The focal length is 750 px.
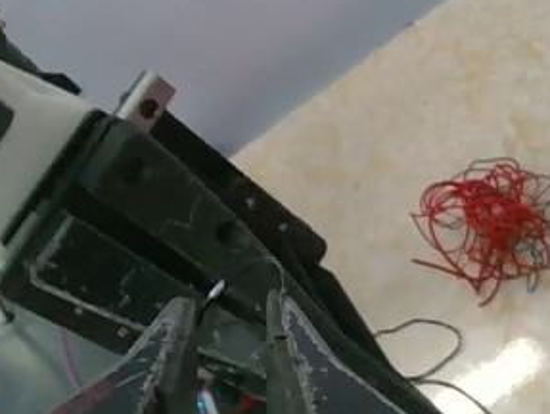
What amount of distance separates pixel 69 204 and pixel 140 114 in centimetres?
3.5

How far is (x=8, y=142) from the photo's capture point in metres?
0.20

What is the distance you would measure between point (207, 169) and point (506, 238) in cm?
41.3

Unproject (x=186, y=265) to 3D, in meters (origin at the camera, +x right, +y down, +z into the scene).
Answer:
(-0.025, 0.017, 0.215)

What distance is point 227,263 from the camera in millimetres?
215

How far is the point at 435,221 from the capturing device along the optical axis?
67.7 cm

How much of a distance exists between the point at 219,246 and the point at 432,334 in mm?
444

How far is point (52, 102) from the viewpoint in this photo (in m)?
0.20

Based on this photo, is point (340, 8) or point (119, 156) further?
point (340, 8)

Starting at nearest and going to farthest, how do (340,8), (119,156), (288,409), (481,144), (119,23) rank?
(288,409) < (119,156) < (481,144) < (119,23) < (340,8)

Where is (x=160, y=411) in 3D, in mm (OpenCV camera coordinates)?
(-14, 25, 91)

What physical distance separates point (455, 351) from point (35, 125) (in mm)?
475

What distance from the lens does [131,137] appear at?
0.20 meters

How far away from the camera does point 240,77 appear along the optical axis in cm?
86.1

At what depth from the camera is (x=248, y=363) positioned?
0.21m

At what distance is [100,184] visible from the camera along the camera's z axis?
0.661ft

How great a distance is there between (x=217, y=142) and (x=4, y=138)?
0.72m

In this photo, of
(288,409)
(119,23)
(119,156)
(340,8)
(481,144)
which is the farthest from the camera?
(340,8)

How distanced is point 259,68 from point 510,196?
355 mm

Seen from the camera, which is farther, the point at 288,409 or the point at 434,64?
the point at 434,64

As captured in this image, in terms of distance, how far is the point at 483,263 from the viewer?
2.055 ft

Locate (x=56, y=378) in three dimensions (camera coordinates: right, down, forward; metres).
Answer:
(-0.237, 0.186, 0.804)

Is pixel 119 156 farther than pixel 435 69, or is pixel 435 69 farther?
pixel 435 69
